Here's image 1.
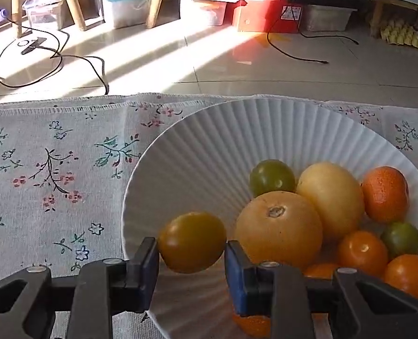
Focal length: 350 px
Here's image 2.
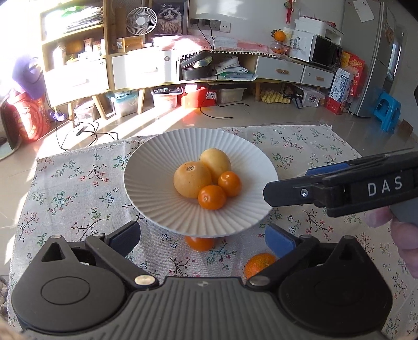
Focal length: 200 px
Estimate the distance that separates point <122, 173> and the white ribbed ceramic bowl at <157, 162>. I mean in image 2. 6 cm
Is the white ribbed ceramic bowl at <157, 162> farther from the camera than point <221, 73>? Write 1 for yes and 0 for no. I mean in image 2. 0
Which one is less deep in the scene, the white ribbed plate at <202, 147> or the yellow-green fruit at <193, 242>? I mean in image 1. the yellow-green fruit
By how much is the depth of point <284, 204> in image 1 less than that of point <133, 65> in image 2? 69 cm
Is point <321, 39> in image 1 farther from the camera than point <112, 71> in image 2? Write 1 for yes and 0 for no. 1
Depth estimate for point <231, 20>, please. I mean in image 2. 107 cm
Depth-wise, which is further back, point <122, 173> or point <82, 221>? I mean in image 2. point <122, 173>
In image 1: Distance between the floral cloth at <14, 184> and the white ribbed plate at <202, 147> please 14 cm
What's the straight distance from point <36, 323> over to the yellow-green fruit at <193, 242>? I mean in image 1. 8 cm
